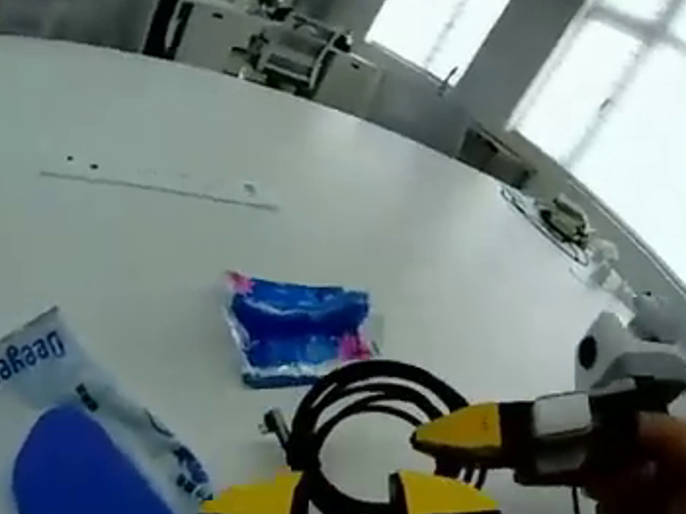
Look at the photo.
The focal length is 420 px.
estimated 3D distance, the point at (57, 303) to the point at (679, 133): 262.3 cm.
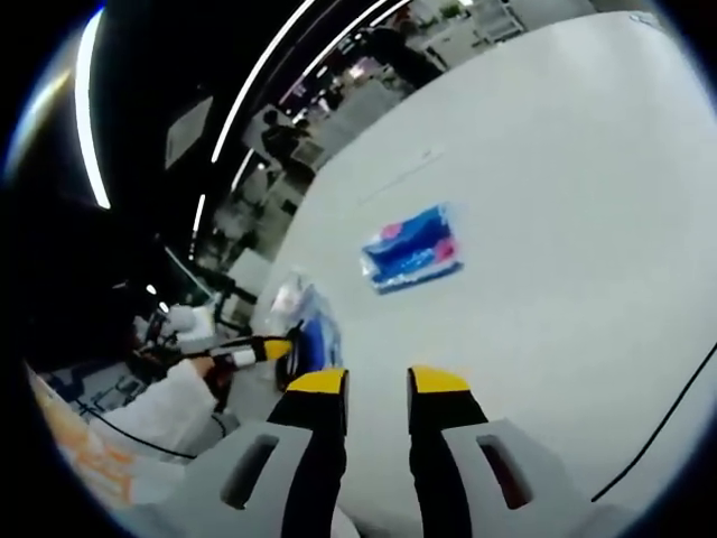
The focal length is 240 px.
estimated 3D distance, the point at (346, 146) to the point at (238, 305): 166.8 cm.
